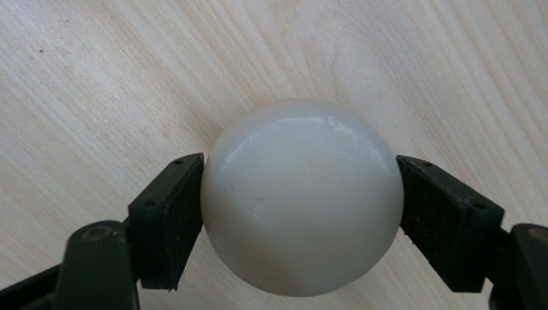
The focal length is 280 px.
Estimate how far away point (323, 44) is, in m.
0.127
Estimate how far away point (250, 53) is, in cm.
12.5
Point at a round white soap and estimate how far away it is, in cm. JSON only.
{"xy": [303, 187], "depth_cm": 7.5}
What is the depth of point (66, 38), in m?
0.116
